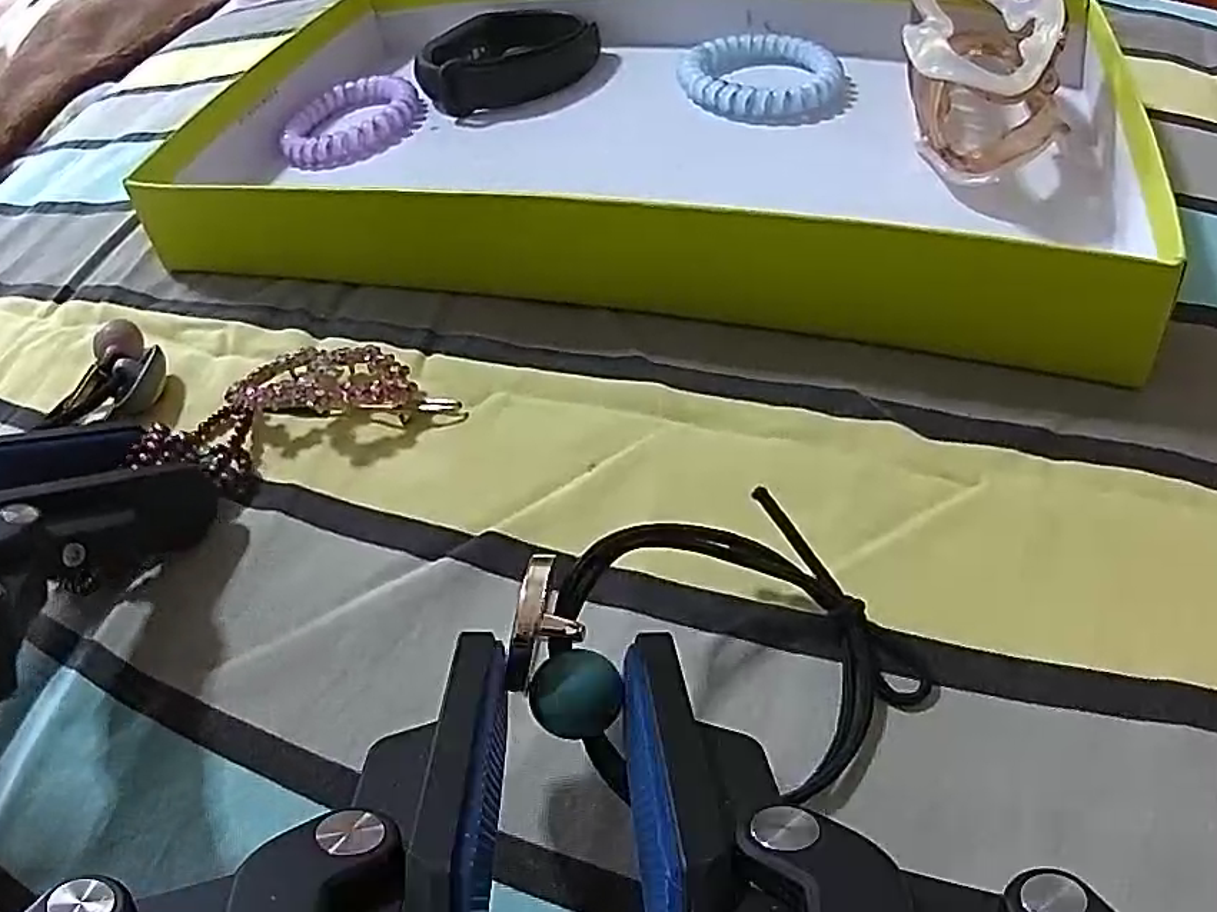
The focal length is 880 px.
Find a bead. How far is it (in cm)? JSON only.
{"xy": [574, 692], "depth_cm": 11.4}
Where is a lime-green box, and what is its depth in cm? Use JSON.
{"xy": [820, 253], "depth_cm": 16.6}
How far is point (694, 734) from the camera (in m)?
0.10
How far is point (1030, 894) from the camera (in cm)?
6.4
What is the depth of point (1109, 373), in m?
0.16
